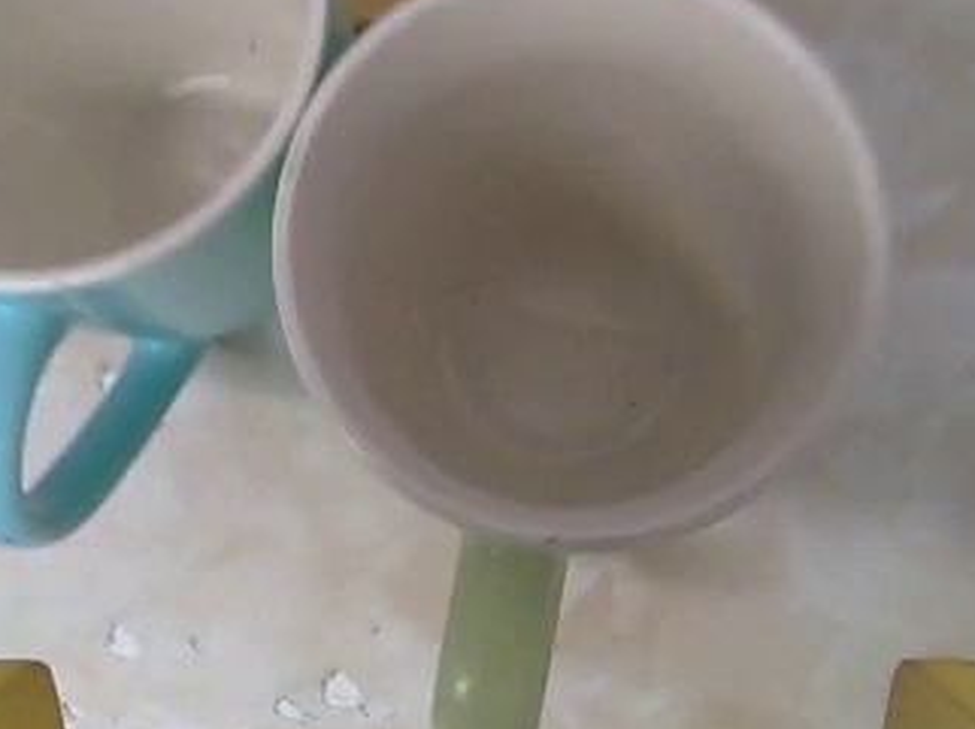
[request] right of the claw: the upright green mug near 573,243? (Y/N)
[reply] Y
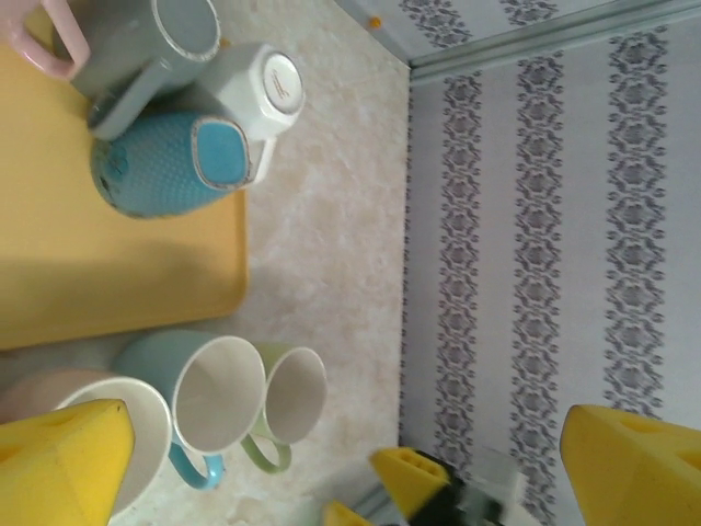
[request] right of the claw: the grey mug near 164,43? (Y/N)
[reply] N
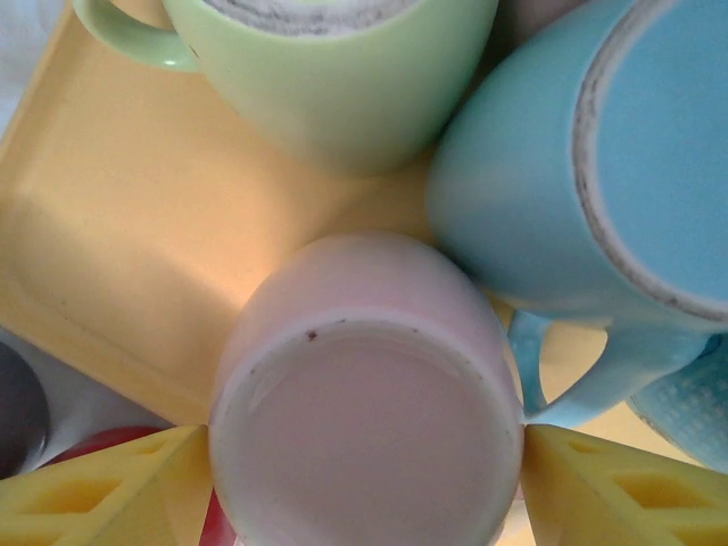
[request] right of the claw: the blue mug near 535,193? (Y/N)
[reply] Y
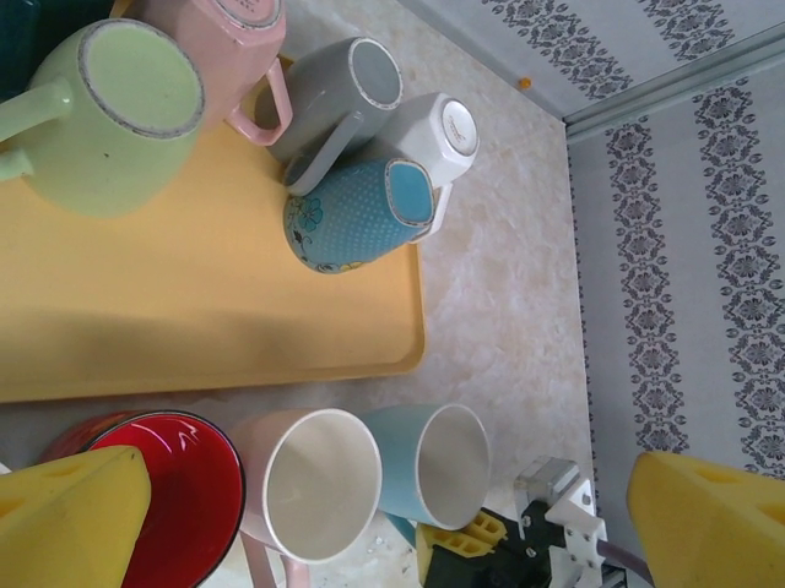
[request] right of the claw: the pale mug near 319,484? (Y/N)
[reply] N
